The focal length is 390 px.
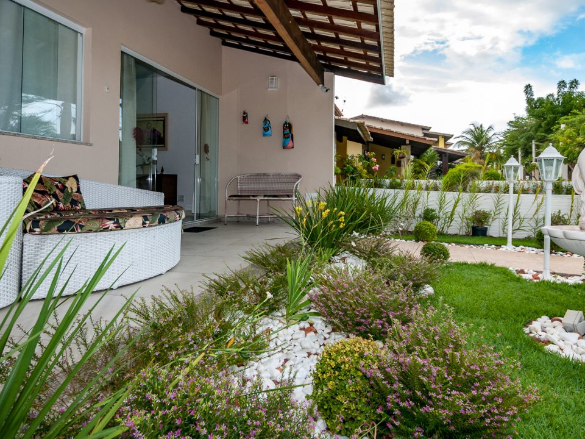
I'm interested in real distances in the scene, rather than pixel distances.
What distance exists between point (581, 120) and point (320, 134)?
19.5 metres

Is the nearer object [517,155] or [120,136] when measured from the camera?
[120,136]

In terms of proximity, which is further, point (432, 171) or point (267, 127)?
point (432, 171)

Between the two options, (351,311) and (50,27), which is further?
(50,27)

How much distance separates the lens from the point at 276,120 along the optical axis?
7.96 metres

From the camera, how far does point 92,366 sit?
1561 mm

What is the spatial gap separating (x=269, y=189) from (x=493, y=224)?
4.70 meters

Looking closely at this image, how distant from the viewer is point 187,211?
295 inches

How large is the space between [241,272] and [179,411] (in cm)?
174

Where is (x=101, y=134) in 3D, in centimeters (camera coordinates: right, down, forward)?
(-236, -106, 502)

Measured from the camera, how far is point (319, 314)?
246 centimetres

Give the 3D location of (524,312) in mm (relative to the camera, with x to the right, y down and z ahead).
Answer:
(1759, 703, 2819)

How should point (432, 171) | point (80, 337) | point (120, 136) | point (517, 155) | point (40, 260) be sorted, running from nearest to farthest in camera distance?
point (80, 337) → point (40, 260) → point (120, 136) → point (432, 171) → point (517, 155)

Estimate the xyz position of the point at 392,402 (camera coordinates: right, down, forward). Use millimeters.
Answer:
(395, 722, 1509)

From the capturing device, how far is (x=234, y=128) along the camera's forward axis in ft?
26.9

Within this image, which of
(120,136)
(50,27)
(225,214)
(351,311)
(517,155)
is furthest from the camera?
(517,155)

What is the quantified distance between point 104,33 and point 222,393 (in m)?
5.14

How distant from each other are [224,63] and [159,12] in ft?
7.42

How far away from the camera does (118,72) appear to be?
528 centimetres

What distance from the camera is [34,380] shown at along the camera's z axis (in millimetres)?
615

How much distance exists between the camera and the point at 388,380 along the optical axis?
5.20 ft

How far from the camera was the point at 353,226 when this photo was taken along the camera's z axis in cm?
436

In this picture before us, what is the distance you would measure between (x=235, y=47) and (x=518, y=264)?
6678 millimetres
